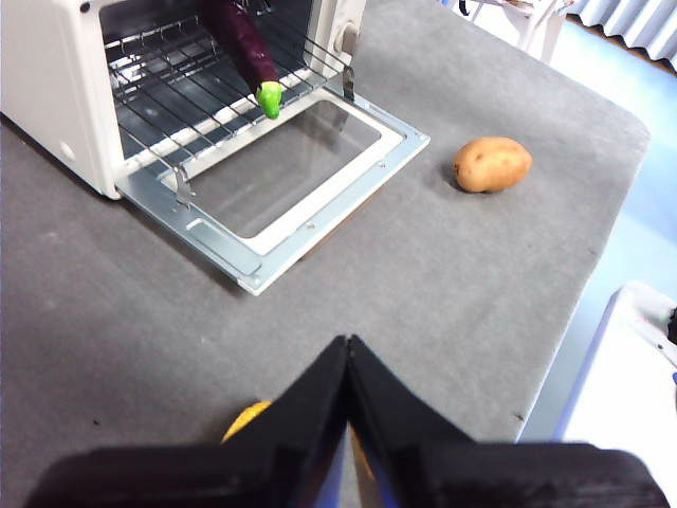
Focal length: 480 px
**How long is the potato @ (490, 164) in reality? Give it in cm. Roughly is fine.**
~9 cm

